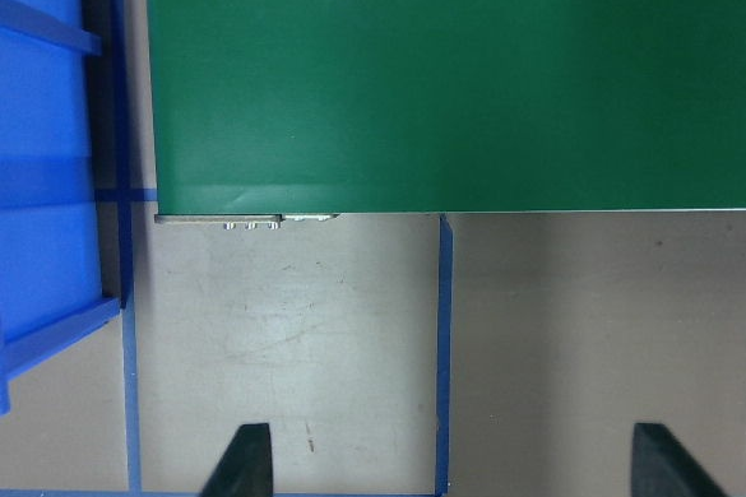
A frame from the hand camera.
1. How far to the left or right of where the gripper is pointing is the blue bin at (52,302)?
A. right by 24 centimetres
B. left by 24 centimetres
B.
